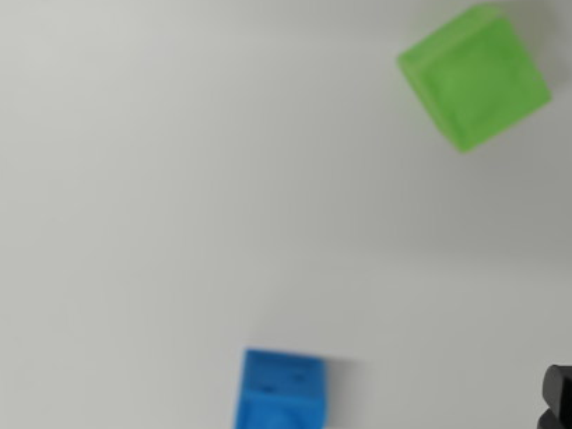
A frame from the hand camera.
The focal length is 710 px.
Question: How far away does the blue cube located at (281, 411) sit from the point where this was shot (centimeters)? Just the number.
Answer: 44.0

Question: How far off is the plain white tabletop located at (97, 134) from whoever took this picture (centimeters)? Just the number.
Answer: 43.3

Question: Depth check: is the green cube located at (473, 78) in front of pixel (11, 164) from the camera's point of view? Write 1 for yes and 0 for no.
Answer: 1

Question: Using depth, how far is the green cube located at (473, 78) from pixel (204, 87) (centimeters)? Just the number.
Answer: 15.6

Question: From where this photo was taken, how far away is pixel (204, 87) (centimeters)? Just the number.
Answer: 42.4

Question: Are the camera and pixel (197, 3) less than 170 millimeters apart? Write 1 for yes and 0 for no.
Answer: 0

